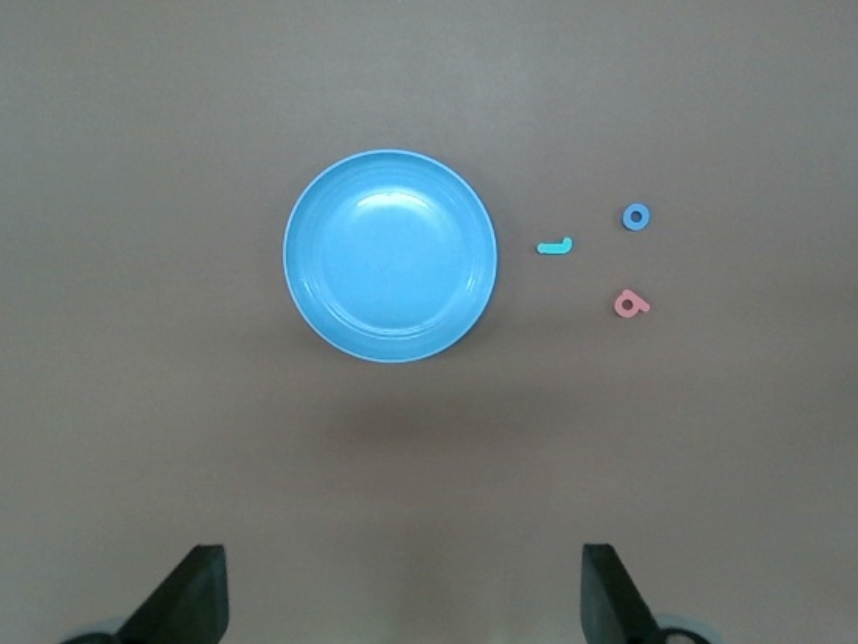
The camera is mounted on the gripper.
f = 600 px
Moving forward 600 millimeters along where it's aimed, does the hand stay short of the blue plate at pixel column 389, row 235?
no

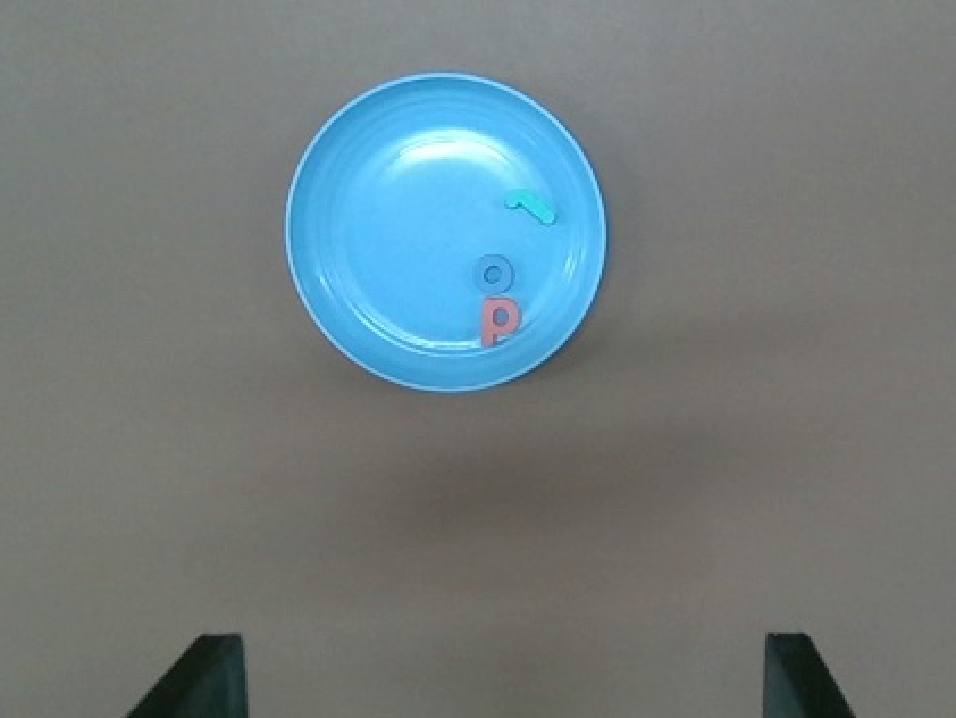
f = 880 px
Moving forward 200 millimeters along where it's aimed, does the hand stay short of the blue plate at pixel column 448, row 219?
yes

